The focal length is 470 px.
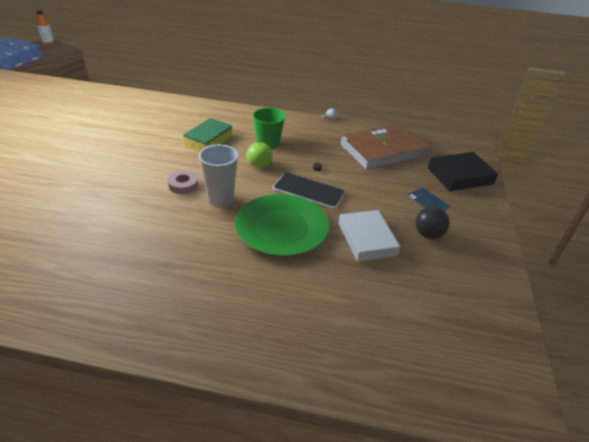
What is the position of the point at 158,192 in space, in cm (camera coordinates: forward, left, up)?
(102.4, 29.6, 6.1)

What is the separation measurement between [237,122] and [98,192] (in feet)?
1.432

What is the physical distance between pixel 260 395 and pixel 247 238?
319 millimetres

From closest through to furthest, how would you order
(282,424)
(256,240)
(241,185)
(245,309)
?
1. (245,309)
2. (256,240)
3. (241,185)
4. (282,424)

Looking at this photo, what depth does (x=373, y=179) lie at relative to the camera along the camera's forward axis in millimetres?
1110

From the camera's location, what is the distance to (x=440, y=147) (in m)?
1.239

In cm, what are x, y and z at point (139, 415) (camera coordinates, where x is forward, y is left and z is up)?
(135.5, 44.8, -56.2)

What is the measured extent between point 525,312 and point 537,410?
18.7cm

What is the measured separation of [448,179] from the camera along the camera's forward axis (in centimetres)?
108.1

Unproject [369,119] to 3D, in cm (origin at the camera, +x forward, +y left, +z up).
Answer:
(283.3, -45.3, 61.4)

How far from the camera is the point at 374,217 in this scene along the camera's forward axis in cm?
95.8

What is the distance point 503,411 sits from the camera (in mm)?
675

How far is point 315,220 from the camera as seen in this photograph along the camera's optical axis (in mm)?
964

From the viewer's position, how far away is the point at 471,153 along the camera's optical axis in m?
1.163

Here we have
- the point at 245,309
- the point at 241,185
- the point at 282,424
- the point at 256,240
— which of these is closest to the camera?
the point at 245,309

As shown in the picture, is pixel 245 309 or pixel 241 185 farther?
pixel 241 185

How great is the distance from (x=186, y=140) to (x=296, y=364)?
26.23 inches

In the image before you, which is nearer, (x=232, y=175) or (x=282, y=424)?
(x=232, y=175)

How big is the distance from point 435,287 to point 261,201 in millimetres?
393

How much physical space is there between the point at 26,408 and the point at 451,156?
1368 millimetres

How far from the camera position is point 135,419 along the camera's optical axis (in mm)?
1347

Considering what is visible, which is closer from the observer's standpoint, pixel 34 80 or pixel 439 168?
pixel 439 168

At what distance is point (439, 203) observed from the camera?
3.445 feet
